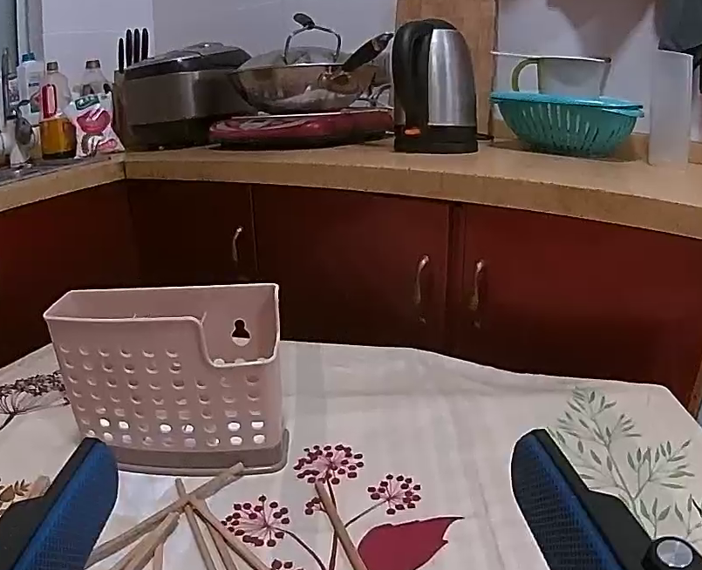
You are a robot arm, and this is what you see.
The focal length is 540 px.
Question: From this vantage point, how far off is the spot at pixel x=509, y=558, in centimetres? Just the number.
Answer: 32.5

Question: How far is the spot at pixel x=270, y=61 from where the picture was taken, in centimetres? Just the number.
Answer: 99.6

Question: what is distance between the spot at pixel x=361, y=349 and the spot at pixel x=20, y=562
(in centimetres) Just the number.
Answer: 59.9

Question: The spot at pixel x=232, y=26 closer than the spot at pixel x=623, y=159? Yes or no?
Answer: No

